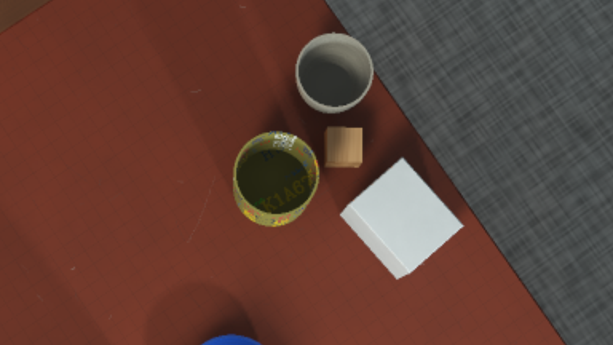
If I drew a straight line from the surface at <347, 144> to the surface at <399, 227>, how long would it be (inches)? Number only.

3.7

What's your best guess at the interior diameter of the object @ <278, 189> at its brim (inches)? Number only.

2.4

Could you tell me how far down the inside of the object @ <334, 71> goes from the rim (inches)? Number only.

2.3

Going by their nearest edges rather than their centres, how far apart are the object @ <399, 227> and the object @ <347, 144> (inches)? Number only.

0.8

